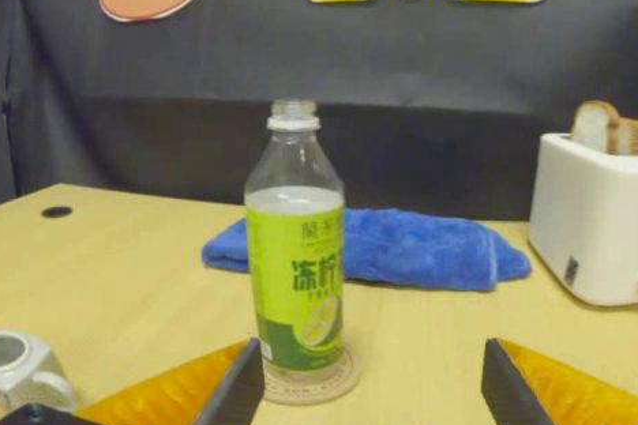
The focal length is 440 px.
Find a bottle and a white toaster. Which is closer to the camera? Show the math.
Bottle: at (289, 187), depth ≈ 24.9 cm
White toaster: at (616, 200), depth ≈ 34.8 cm
Compare the depths: 24.9 < 34.8
Answer: bottle
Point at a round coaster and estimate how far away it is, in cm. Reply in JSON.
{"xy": [301, 388], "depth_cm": 25.9}
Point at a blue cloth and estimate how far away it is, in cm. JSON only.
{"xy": [405, 248], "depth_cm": 47.0}
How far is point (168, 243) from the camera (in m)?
0.513
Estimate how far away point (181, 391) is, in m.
0.100
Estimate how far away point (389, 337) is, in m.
0.342
